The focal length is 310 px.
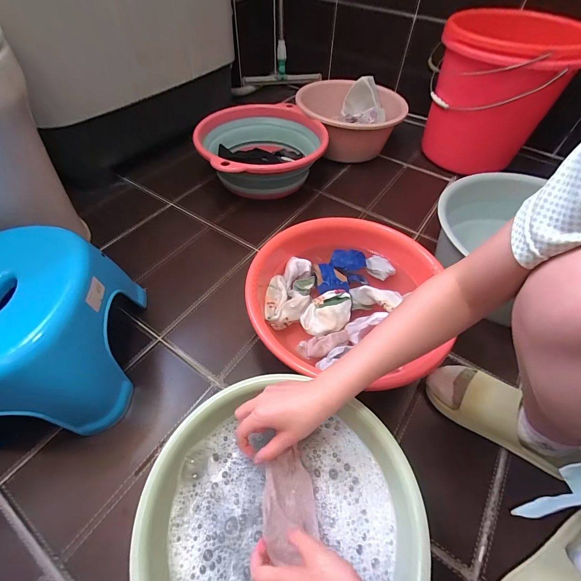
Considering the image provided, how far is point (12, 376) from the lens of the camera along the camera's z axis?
14.92 inches

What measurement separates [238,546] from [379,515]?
171 mm

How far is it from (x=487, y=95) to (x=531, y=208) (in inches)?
27.70

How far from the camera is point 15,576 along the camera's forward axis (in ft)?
1.278

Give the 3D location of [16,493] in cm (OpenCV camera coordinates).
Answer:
(-39.5, 29.3, 44.3)

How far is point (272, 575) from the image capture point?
11.67 inches

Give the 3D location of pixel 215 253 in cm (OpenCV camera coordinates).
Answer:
(-18.0, -8.9, 73.6)

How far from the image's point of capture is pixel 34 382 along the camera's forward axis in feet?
1.312

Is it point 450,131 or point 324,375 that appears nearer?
point 324,375

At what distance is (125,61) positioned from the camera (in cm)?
100.7

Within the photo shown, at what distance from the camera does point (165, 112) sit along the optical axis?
2.919 feet

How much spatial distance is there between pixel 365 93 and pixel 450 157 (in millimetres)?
388

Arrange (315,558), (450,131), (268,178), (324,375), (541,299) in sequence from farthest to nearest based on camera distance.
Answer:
(450,131) → (268,178) → (324,375) → (315,558) → (541,299)

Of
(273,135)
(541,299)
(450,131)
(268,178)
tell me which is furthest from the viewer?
(273,135)

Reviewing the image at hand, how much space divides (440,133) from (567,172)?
79.4 centimetres

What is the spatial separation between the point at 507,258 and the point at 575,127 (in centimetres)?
111.3

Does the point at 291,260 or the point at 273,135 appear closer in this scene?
the point at 291,260

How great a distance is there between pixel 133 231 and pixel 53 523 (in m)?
0.592

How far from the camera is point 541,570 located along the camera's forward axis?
38.3 cm

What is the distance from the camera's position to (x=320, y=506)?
38.1 centimetres

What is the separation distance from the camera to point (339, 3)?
42.52 inches

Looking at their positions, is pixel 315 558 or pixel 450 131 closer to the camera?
pixel 315 558

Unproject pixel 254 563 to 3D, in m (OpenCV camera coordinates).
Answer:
(-0.037, 0.282, 0.317)
